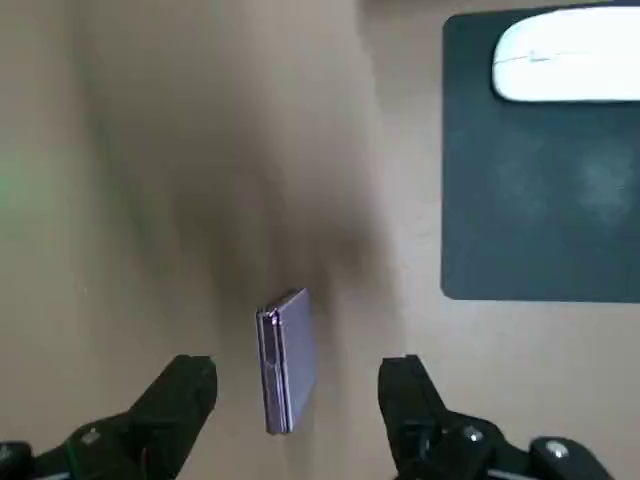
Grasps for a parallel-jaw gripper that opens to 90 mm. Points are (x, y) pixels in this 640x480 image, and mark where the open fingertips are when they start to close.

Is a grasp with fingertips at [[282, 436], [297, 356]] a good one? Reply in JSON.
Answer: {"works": false, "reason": "finger_hits_object"}

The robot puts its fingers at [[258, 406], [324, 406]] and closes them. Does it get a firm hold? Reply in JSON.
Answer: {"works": true}

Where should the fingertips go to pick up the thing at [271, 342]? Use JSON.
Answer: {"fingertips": [[241, 375], [335, 360]]}

